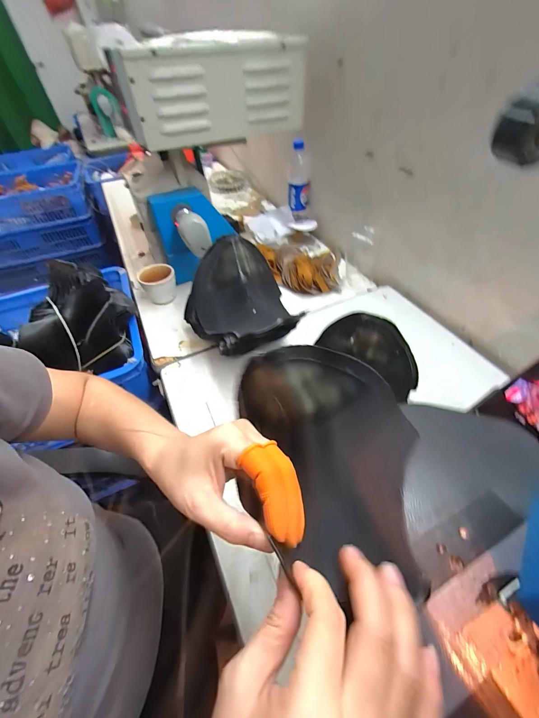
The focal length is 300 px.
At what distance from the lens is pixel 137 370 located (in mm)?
577

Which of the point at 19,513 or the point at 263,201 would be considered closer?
the point at 19,513

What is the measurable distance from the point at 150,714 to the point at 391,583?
397mm

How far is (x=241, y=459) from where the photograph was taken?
0.190 metres

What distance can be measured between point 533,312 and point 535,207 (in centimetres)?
15.6

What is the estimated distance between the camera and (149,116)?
1.674ft

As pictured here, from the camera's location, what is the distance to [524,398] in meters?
0.355

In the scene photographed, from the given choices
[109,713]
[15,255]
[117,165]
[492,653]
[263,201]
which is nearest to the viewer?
[492,653]

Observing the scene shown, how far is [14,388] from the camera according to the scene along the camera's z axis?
0.259m

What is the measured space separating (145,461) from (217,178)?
4.215 feet

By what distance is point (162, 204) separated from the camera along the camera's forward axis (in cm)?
64.4

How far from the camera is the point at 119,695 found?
29.1 centimetres

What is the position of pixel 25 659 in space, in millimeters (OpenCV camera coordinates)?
(-164, 203, 200)

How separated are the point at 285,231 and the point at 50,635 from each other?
35.93 inches

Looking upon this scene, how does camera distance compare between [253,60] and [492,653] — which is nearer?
[492,653]

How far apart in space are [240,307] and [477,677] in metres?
0.442

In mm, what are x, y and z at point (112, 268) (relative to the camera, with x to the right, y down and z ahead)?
(-424, -244, 801)

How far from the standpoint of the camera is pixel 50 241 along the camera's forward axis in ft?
4.438

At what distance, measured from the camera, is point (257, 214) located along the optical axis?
100.4 cm

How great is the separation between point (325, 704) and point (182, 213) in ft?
2.273

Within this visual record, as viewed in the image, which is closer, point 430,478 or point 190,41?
point 430,478

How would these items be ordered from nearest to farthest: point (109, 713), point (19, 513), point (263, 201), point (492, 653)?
point (492, 653) → point (19, 513) → point (109, 713) → point (263, 201)

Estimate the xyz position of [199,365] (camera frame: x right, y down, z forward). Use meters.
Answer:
(-0.133, 0.013, 0.568)
